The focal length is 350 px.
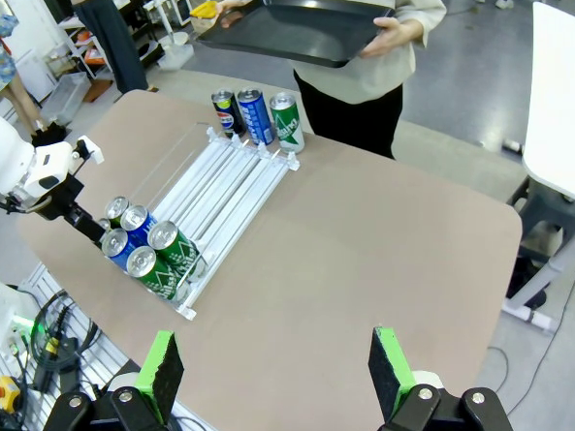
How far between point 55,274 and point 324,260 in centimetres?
62.0

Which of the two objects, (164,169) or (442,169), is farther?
(442,169)

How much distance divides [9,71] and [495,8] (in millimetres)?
4398

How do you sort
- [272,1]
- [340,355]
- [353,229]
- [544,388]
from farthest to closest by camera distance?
[544,388], [272,1], [353,229], [340,355]

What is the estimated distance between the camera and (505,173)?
5.433 feet

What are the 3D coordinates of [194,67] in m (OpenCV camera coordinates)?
(-0.777, -1.250, 2.709)

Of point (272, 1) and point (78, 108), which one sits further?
point (78, 108)

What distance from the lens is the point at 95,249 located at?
709mm

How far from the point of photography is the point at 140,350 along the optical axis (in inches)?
22.21

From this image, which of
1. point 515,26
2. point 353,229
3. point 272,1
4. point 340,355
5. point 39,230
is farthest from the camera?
point 515,26

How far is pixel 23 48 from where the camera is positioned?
2.652 metres

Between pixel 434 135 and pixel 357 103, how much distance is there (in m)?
1.198

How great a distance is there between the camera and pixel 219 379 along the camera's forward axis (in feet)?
1.695

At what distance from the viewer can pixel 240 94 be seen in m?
0.692

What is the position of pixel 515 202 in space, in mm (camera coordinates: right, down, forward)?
(1087, -67, 1434)

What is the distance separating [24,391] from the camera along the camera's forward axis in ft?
2.123

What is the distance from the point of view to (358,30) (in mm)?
591

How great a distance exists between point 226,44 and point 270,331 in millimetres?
536

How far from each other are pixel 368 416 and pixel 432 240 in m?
0.315

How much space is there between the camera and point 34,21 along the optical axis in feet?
8.505

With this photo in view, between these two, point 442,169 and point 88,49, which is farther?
point 88,49

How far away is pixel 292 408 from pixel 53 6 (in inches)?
146.30

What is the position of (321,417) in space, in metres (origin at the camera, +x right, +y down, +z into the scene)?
(0.051, 0.299, 0.459)
